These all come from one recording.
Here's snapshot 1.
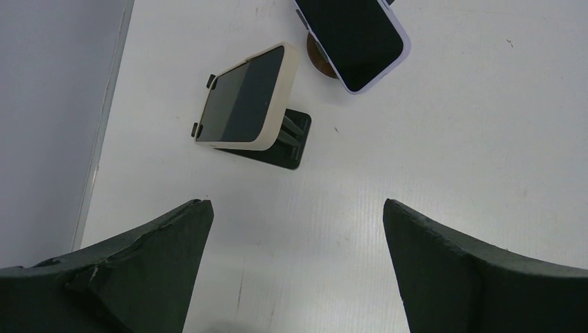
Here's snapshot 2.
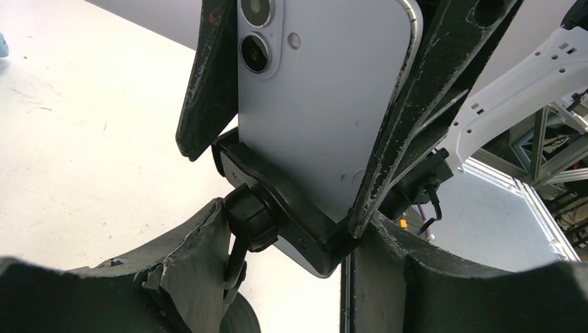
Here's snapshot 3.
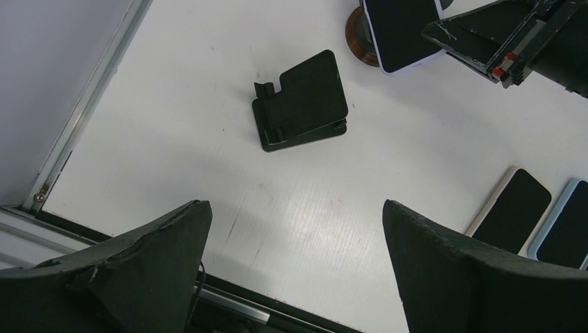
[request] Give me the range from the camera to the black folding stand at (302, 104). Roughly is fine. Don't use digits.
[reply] Thirty-one centimetres
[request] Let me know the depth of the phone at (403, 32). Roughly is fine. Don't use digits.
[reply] Thirty-three centimetres
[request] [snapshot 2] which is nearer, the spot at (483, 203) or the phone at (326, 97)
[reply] The phone at (326, 97)
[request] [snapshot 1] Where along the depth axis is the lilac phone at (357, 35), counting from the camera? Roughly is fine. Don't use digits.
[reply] Twenty-eight centimetres
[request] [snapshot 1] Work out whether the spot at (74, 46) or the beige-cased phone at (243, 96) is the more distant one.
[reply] The spot at (74, 46)
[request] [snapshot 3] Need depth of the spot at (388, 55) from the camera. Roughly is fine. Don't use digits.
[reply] Thirty-five centimetres
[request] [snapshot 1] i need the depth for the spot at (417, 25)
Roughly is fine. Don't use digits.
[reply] Thirty-eight centimetres
